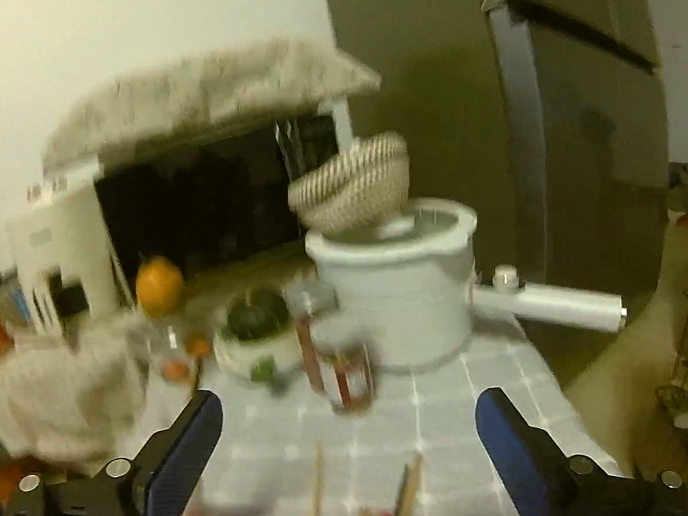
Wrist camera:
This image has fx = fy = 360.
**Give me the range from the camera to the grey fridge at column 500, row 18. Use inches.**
Approximately 14.8 inches.

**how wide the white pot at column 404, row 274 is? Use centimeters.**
Roughly 17.4 centimeters.

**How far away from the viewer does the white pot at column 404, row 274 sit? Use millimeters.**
Roughly 392 millimeters.

